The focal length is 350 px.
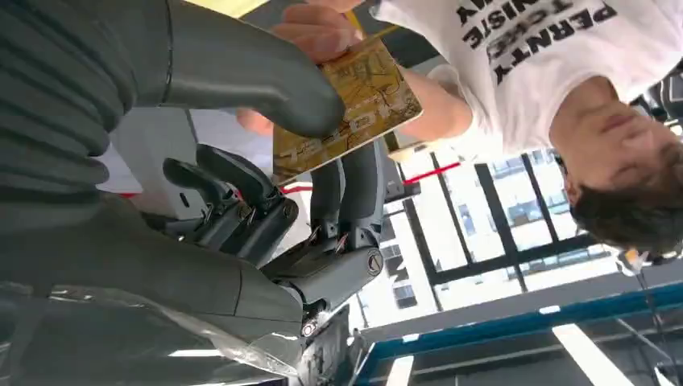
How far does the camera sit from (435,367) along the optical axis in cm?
368.3

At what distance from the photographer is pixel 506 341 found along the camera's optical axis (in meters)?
3.47

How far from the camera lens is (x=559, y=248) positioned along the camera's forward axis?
4059 millimetres

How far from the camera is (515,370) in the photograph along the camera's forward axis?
10.898 ft

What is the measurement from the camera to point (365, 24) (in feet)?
6.95

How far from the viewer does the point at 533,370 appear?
323.9 cm

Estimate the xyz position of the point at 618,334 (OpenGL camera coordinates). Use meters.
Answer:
(2.530, -1.282, -3.159)

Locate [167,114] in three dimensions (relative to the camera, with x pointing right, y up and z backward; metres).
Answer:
(-0.554, 0.255, -1.092)

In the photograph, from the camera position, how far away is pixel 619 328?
3.16 metres

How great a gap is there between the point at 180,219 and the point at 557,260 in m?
4.36

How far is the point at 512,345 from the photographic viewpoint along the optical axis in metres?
3.45

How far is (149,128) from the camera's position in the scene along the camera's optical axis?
0.99 m

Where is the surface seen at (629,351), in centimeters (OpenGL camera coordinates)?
(247.2, -135.3, -297.6)
